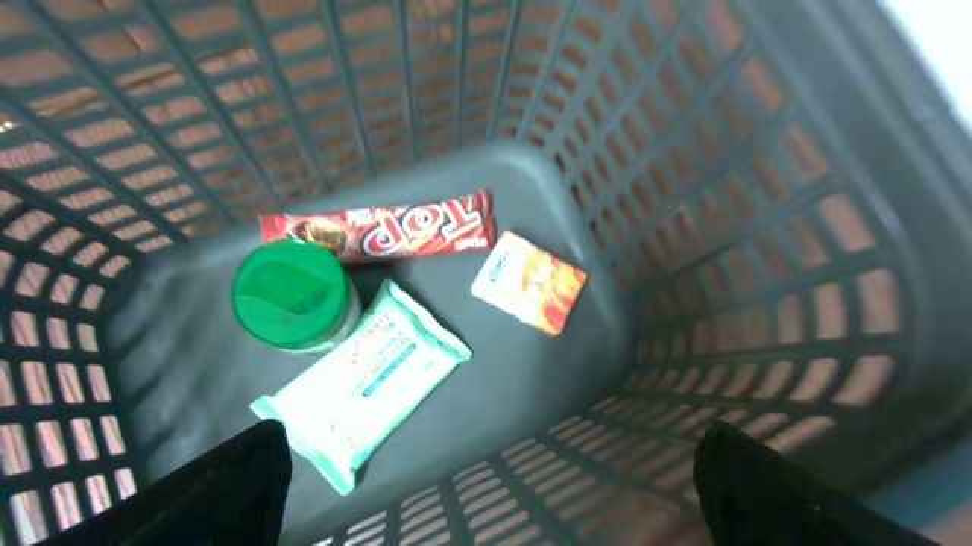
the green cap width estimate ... 7 cm
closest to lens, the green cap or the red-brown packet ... The green cap
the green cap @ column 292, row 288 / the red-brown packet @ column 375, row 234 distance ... 10 cm
